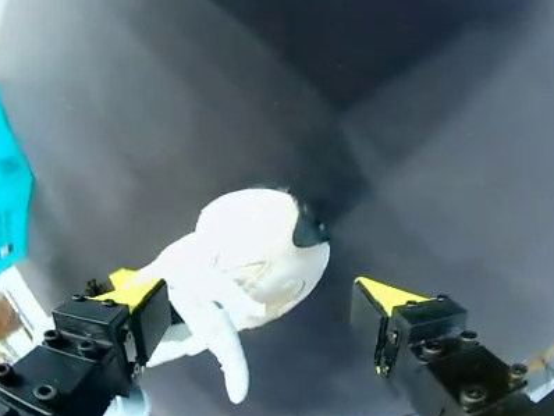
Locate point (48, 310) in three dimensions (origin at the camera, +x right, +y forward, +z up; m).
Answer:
(-0.678, 0.646, -0.338)

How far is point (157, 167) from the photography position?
10.48 inches

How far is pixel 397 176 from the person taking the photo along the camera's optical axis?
0.644 ft

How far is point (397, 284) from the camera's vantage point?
230mm

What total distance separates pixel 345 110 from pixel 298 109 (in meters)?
0.03

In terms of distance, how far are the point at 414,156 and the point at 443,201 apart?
41 millimetres

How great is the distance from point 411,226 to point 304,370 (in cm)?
22.1

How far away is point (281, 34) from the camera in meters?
0.18

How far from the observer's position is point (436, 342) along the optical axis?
0.226ft

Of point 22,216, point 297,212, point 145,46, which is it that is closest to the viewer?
point 297,212

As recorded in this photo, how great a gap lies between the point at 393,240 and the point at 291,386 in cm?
25.1

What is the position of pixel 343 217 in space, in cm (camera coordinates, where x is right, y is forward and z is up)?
(5.1, 22.3, -0.8)

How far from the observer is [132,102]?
24.7 cm

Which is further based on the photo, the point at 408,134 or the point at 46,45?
the point at 46,45

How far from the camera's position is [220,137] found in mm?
230

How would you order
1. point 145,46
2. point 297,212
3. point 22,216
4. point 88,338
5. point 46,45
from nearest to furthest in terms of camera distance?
point 88,338
point 297,212
point 145,46
point 46,45
point 22,216

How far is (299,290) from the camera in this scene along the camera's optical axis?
192 millimetres

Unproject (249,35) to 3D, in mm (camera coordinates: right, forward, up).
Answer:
(-19, 189, 127)

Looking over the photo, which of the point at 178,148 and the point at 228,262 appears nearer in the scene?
the point at 228,262

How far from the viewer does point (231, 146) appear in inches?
9.08

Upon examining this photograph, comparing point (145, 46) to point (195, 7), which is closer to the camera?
point (195, 7)

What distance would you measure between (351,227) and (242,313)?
0.342 ft

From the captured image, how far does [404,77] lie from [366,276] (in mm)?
159
